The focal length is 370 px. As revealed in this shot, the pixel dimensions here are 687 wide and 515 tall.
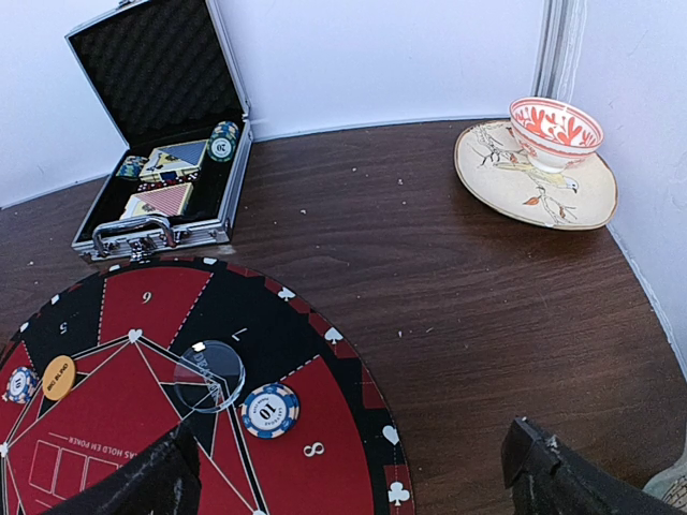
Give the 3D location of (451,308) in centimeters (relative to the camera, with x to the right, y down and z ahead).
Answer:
(8.5, 4.4, 29.1)

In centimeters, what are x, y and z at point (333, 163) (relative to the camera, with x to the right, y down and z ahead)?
(-1.9, -11.1, 43.5)

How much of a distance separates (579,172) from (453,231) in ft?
0.61

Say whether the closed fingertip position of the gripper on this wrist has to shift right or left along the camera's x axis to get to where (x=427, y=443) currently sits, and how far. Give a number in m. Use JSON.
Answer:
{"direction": "right", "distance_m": 0.052}

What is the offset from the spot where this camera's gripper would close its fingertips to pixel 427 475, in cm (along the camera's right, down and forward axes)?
(5.1, 9.2, 11.6)

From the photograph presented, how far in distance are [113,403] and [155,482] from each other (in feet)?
0.84

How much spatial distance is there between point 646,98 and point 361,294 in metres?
0.38

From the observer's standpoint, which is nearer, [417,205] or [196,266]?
[196,266]

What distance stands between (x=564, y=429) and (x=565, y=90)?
17.96 inches

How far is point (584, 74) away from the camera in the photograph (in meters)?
0.38

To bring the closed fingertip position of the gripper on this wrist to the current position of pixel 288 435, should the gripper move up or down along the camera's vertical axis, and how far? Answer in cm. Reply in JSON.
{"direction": "down", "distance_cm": 7.3}

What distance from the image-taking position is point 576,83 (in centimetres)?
40.3

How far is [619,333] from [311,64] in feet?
1.53

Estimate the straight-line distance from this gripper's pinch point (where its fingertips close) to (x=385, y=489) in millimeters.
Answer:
150

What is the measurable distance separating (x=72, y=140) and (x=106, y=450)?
0.50 m

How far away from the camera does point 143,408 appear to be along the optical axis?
0.25 meters

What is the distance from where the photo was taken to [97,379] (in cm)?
26.7

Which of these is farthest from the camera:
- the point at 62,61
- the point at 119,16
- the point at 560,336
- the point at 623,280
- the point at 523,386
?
the point at 62,61

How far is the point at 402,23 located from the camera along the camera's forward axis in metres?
0.40

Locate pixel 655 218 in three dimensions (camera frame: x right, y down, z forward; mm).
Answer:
(345, -41, 308)

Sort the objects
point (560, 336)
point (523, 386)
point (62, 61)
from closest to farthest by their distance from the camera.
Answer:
point (523, 386) → point (560, 336) → point (62, 61)

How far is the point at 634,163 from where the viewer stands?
32.8 centimetres

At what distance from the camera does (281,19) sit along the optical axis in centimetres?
38.7

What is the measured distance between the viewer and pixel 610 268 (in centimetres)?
29.4

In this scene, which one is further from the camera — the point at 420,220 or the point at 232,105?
the point at 232,105

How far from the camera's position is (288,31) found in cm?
40.0

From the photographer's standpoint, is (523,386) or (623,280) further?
(623,280)
